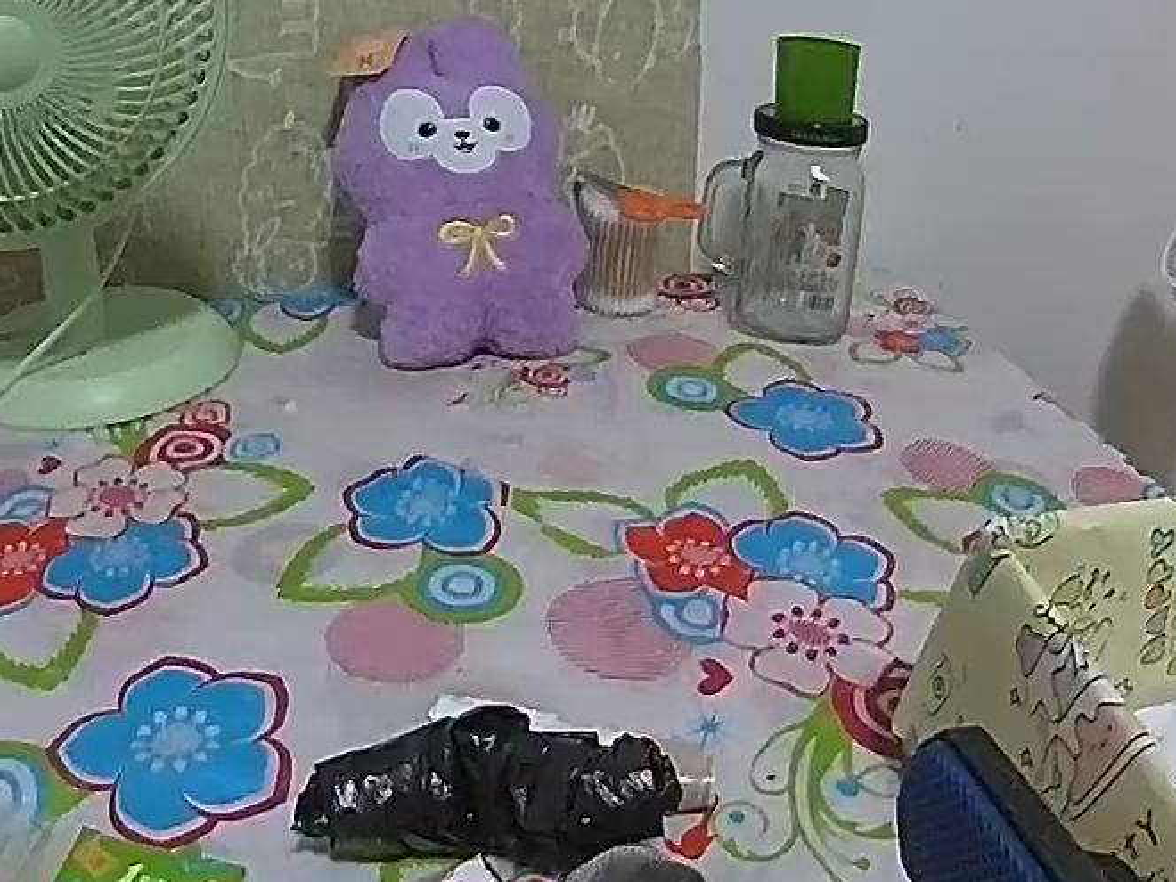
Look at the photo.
**Question:** How much is the distance from the green fan at x=4, y=15 to the purple plush toy at x=471, y=257? Report lengths in inches. Leave out the unit.
**Answer:** 11.6

**Question:** What's the distance from my viewpoint to the purple plush toy at x=471, y=257? Report lengths in inches. Leave out the unit.
**Answer:** 24.6

**Question:** i wonder if the purple plush toy at x=471, y=257 is wider than 2.1 inches
Yes or no?
**Answer:** Yes.

**Question:** please estimate depth for the green fan at x=4, y=15
Report lengths in inches. Leave out the unit.
**Answer:** 17.4

